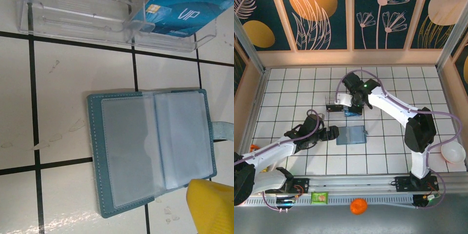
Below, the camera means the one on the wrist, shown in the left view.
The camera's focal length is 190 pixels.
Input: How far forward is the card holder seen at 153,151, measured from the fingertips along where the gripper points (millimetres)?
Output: That'd be 80 millimetres.
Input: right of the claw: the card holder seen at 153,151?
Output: Yes.
